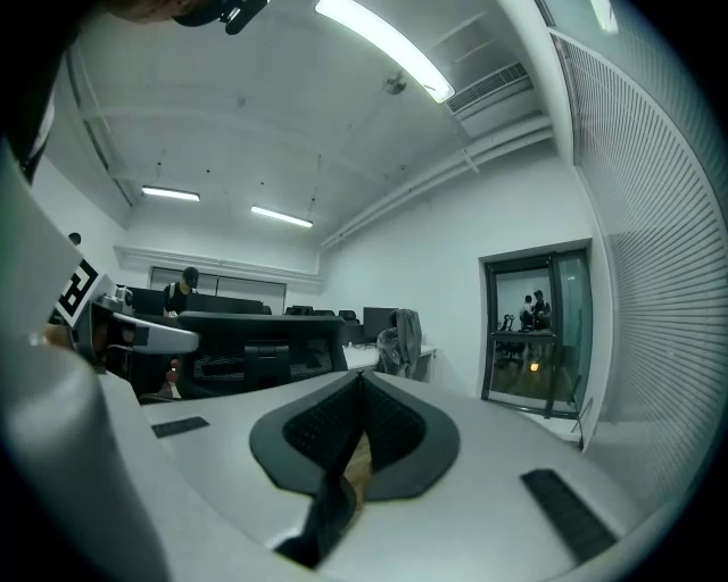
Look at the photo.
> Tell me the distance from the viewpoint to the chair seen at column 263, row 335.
Close to 0.8 feet.
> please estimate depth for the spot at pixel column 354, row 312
The depth is 10.8 feet.
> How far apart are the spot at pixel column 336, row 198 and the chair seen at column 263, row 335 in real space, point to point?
It's about 11.9 feet.
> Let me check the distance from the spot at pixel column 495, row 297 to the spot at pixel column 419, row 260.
Straight line: 3.8 feet.
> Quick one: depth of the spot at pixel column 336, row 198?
I'd estimate 10.7 feet.
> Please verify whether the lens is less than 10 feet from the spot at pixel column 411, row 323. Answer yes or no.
Yes.
